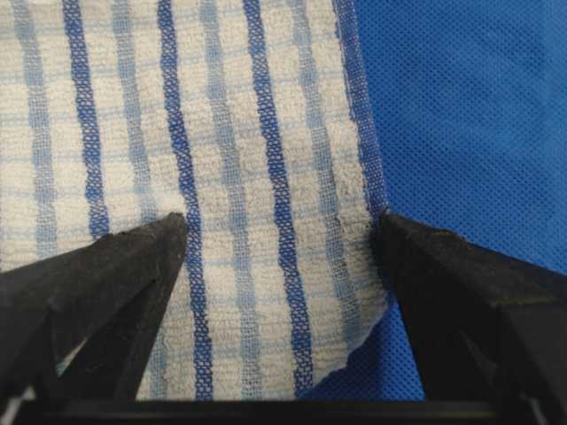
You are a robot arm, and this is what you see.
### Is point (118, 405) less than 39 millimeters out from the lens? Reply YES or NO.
NO

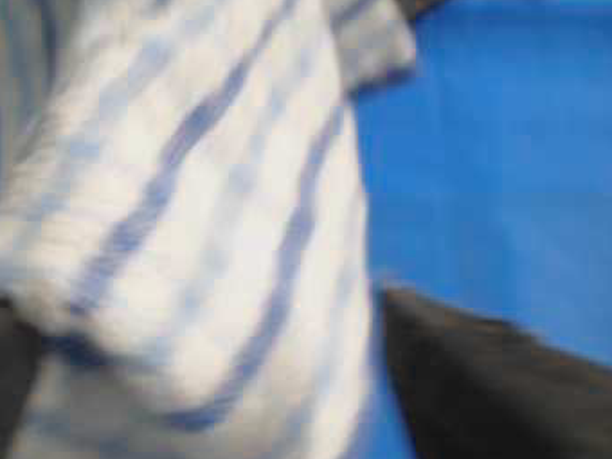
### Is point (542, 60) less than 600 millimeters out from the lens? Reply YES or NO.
NO

